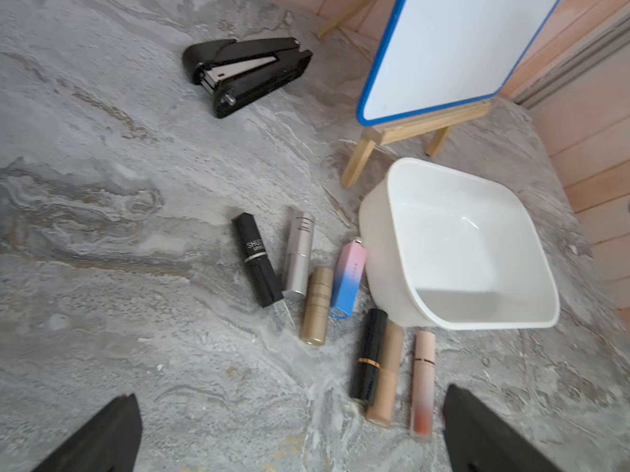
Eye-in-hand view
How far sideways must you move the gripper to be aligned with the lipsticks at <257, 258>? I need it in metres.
From here, 0.027 m left.
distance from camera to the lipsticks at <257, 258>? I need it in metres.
Maybe 0.263 m.
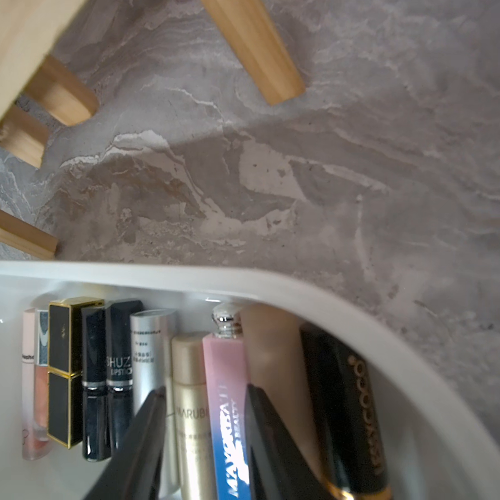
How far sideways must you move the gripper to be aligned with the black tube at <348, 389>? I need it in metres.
From here, 0.040 m right.
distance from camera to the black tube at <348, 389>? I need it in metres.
Maybe 0.089 m.
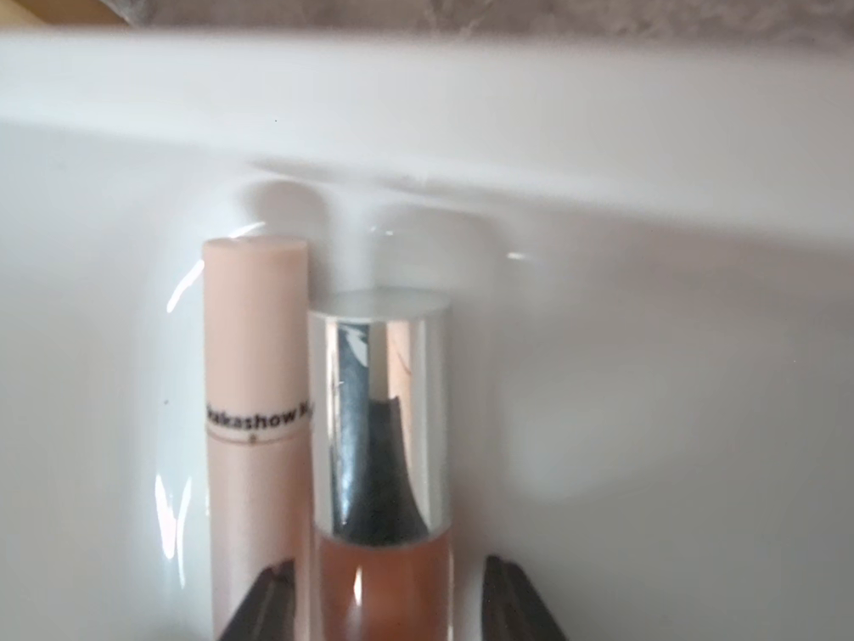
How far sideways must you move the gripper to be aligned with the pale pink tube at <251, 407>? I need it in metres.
From here, 0.029 m left.
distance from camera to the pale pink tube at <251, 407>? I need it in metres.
Maybe 0.094 m.
